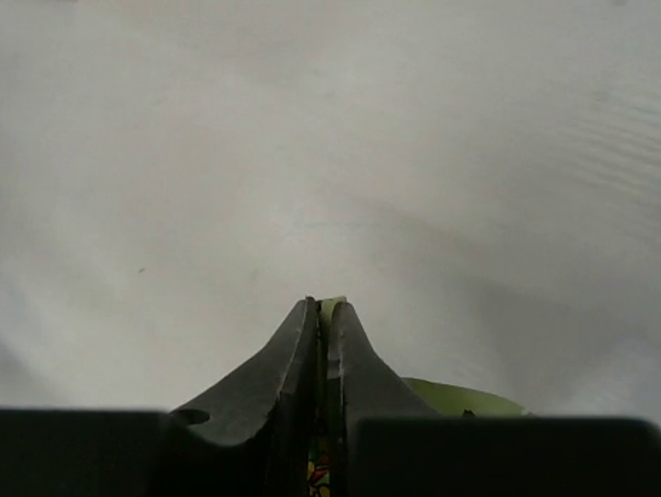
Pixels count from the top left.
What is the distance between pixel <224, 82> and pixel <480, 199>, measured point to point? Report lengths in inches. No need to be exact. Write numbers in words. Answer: Six inches
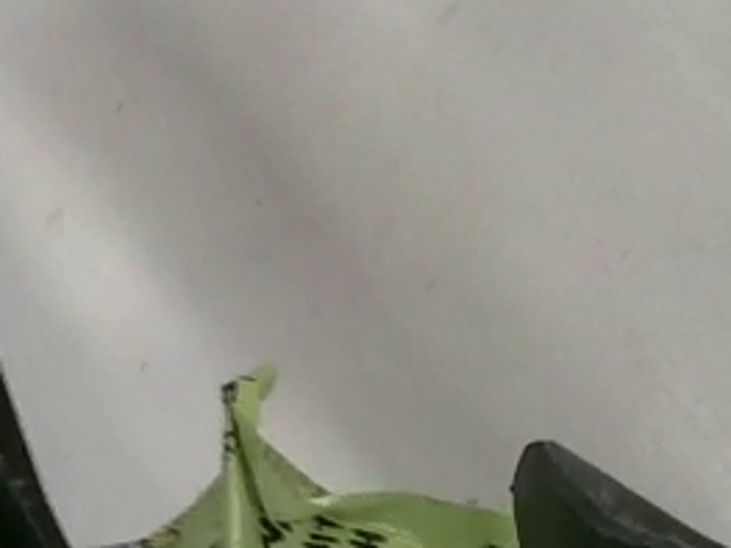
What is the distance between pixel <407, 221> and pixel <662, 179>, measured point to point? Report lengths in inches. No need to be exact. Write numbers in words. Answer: Three inches
